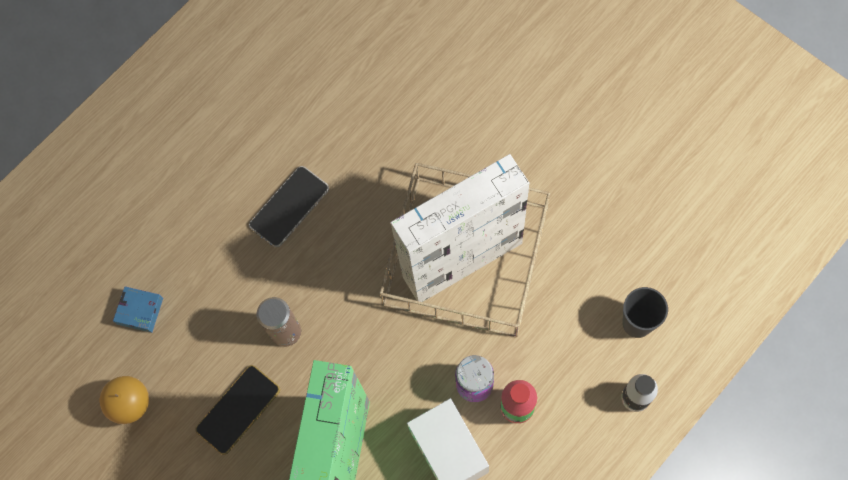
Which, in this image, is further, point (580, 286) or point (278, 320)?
point (580, 286)

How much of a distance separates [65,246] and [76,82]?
1.239 meters

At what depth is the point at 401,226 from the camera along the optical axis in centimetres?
168.1

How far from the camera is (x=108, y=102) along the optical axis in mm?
2094

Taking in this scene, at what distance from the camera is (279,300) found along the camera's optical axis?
1825 mm

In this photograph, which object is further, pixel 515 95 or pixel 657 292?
pixel 515 95

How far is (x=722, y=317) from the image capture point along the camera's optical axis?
6.299 feet

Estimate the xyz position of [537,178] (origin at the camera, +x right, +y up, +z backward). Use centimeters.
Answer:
(19.9, 10.8, -201.1)

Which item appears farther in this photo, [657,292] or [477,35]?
[477,35]

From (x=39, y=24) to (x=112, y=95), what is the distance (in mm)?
1242

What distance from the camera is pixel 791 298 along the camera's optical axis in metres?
1.925

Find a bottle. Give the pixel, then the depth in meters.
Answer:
(639, 392), 1.777 meters

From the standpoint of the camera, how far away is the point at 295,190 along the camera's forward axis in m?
2.016

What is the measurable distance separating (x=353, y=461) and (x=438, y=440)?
0.140 metres

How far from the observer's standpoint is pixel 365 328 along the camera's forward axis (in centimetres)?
194.2

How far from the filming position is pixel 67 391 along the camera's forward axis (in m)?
1.932

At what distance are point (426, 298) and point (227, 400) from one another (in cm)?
37.3

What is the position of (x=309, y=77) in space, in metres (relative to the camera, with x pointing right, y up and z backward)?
(-0.209, 0.296, -2.091)

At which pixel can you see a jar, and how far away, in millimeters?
(474,378), 1809 millimeters
